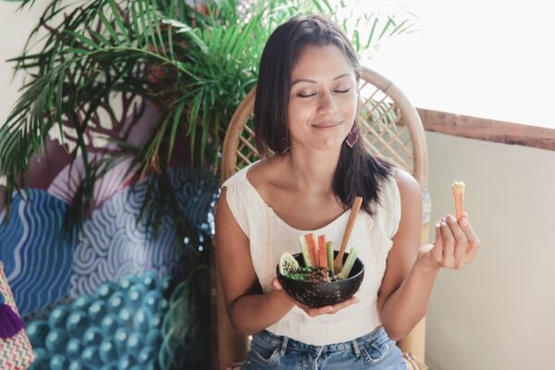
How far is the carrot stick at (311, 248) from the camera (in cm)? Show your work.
Opposite edges: (309, 233), (317, 266)
Real span across the view ≈ 6.0 cm
Span in the image = √((317 − 309)² + (266 − 233)²) = 34 px
Focal length ≈ 570 px
Depth = focal length × real span / span in the image = 570 × 6.0 / 34 = 100.6 cm
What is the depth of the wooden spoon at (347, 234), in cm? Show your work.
Opposite edges: (359, 196), (335, 273)
Real span across the view ≈ 14.3 cm
Span in the image = √((359 − 335)² + (273 − 196)²) = 81 px
Depth = focal length × real span / span in the image = 570 × 14.3 / 81 = 100.6 cm
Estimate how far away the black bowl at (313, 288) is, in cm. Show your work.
Opposite edges: (279, 284), (364, 271)
Real span across the view ≈ 13.6 cm
Span in the image = √((364 − 279)² + (284 − 271)²) = 86 px
Depth = focal length × real span / span in the image = 570 × 13.6 / 86 = 90.1 cm
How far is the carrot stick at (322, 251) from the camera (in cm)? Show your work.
Opposite edges: (321, 234), (323, 267)
Real span across the view ≈ 5.7 cm
Span in the image = √((323 − 321)² + (267 − 234)²) = 33 px
Depth = focal length × real span / span in the image = 570 × 5.7 / 33 = 98.5 cm
